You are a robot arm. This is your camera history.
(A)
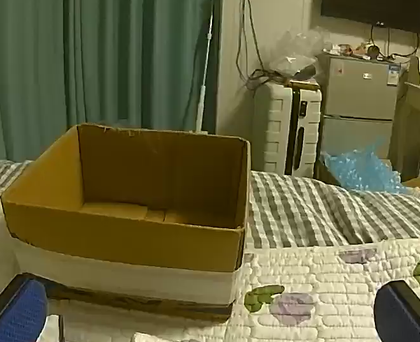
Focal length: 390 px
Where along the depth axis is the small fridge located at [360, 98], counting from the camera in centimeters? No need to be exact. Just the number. 184
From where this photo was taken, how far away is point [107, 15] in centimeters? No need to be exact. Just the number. 211
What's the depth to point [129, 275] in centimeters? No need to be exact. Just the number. 33
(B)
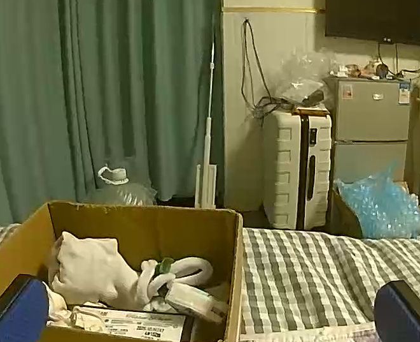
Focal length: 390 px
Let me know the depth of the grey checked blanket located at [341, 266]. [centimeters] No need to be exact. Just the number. 48
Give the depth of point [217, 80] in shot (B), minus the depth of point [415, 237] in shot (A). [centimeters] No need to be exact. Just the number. 168
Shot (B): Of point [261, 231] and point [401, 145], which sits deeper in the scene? point [401, 145]
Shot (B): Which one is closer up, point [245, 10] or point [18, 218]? point [18, 218]
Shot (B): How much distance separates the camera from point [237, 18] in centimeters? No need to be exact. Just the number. 202
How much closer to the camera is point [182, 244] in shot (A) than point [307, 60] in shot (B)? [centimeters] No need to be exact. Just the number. 169
